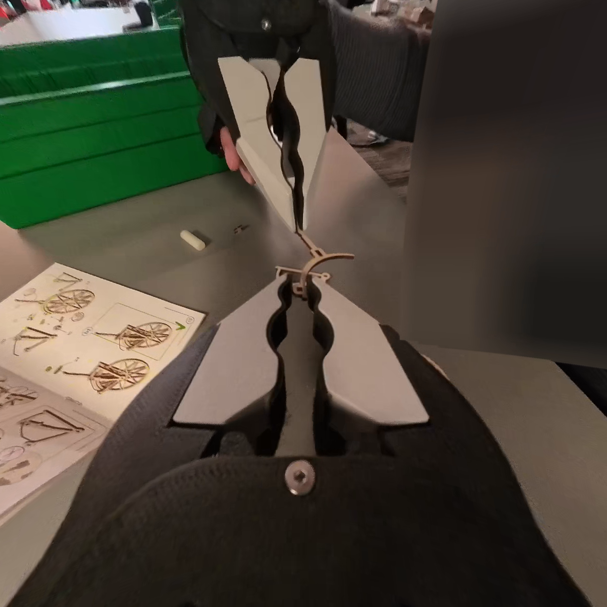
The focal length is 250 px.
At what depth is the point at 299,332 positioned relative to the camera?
0.646 ft

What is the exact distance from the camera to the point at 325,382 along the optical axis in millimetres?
74

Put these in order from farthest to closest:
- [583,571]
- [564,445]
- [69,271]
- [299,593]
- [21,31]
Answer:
[21,31], [69,271], [564,445], [583,571], [299,593]

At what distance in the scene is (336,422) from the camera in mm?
73

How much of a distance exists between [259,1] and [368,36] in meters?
0.144

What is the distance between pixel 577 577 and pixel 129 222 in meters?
0.413

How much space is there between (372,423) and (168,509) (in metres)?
0.046

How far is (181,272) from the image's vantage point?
0.758 ft

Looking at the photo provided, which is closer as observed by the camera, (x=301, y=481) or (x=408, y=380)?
(x=301, y=481)

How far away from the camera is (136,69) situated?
0.355 meters

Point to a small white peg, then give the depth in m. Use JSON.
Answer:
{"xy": [193, 239], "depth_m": 0.245}

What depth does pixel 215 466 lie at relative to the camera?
51 millimetres

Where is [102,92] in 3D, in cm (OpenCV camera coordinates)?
(-17.2, -18.0, 21.8)

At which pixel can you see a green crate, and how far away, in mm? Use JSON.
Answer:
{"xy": [98, 131], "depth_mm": 237}

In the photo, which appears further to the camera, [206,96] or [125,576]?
[206,96]

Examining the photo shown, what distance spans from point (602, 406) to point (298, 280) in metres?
0.284

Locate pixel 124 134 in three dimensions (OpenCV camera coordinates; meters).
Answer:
(-0.175, -0.165, 0.248)

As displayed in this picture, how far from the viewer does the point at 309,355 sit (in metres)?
0.186

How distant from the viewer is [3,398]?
153mm
